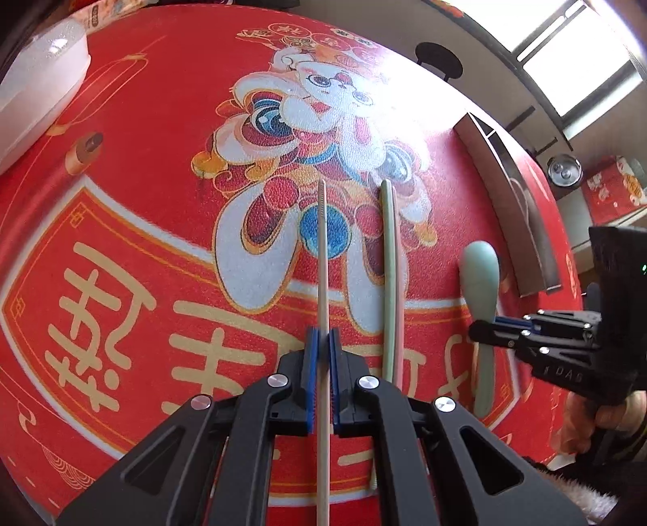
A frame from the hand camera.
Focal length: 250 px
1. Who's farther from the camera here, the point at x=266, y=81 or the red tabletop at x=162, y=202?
point at x=266, y=81
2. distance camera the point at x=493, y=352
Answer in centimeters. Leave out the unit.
15.7
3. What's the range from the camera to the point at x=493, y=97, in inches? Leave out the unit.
34.6
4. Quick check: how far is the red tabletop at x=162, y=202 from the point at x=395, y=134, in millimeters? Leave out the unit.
229
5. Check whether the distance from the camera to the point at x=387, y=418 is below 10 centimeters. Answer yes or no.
yes
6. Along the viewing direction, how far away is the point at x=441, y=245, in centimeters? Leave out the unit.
19.6
